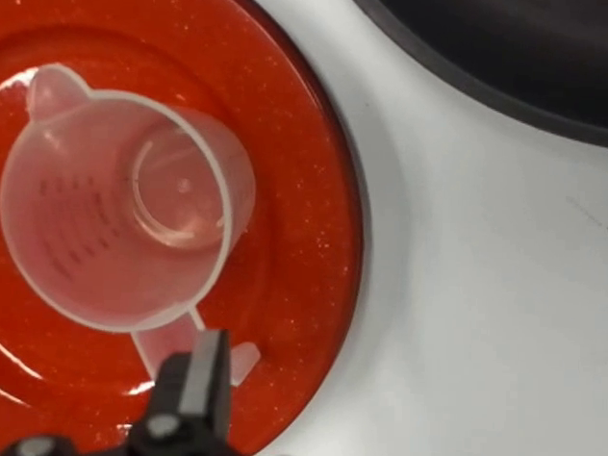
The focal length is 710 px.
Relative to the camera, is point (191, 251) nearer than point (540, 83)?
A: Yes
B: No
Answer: B
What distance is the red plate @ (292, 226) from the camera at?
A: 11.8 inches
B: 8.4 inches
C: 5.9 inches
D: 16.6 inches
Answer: A
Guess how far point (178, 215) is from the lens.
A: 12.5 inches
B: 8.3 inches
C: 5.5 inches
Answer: A
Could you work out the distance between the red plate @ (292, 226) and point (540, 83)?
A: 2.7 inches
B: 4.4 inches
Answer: B
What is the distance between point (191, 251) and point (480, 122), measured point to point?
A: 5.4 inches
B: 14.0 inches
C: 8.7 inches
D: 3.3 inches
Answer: A
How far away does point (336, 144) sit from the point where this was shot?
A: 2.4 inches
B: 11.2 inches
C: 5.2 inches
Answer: B
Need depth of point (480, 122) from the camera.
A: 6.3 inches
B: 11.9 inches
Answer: B
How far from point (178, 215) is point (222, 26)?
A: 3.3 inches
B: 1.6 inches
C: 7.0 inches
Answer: A
